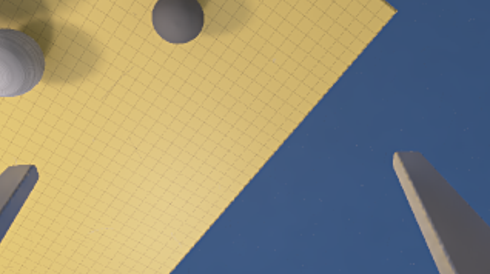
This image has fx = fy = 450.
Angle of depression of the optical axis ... 61 deg
